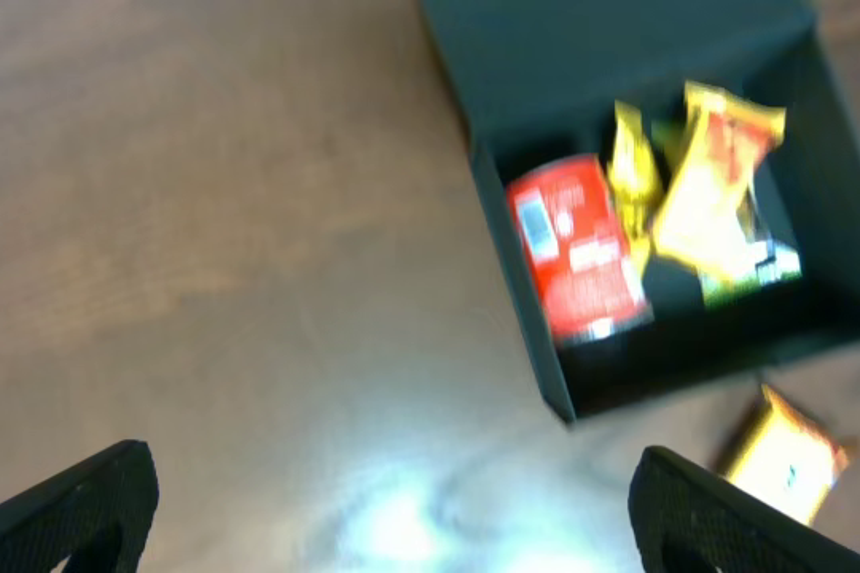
In an upside-down mirrored copy of this picture, flipped only top to bottom, which half holds the yellow wrapper near (733, 128): right or left?
Right.

Would moving the yellow wrapper near (733, 128) a bit to the left, as the camera sees it, bring it sideways closer to the red can near (588, 287)?
Yes.

Would lifting the red can near (588, 287) straight up in the picture leave it on the right side of the image?
Yes.

